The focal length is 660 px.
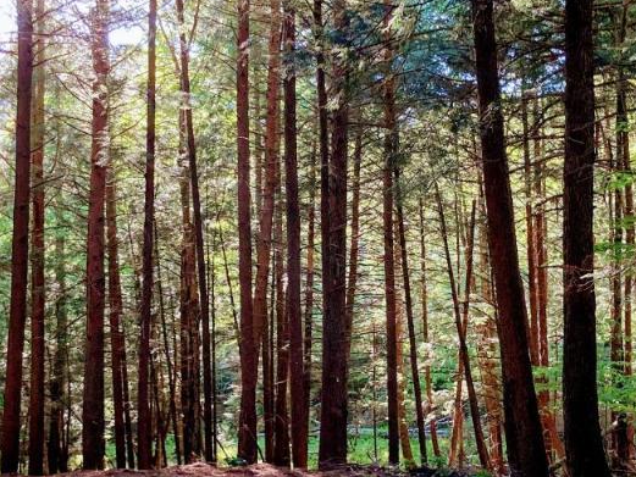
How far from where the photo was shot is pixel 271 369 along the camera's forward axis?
694 inches

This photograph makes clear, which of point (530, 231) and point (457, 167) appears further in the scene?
point (530, 231)

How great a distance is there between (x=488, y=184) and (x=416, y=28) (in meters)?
2.63

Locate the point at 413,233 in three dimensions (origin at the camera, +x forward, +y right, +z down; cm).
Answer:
(2506, 365, -11)

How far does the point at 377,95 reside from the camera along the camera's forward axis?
1219 centimetres

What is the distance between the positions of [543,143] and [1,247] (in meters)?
16.3

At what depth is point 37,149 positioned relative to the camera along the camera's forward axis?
46.0 ft

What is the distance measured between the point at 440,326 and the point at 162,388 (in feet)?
36.9

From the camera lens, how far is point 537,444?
24.3 ft

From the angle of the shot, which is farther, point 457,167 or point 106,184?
point 106,184

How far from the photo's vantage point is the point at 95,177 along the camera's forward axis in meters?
14.3

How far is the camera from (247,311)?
13.1 meters

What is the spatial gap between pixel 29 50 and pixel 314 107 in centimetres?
621

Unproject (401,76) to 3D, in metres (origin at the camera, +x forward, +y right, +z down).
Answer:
(9.47, 1.19, -2.25)

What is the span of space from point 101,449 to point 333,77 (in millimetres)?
8941

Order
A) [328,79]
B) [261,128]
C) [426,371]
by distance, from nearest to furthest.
1. [328,79]
2. [261,128]
3. [426,371]

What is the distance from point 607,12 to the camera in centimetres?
925

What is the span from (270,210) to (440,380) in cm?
1450

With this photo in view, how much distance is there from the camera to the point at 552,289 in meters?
23.3

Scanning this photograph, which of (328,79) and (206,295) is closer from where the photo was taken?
(328,79)

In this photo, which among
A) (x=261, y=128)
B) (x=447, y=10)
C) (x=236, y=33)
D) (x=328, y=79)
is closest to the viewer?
(x=447, y=10)

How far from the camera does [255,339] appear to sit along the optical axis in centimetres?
1356

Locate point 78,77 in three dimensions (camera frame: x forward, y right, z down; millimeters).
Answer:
(14452, -5018, -3339)
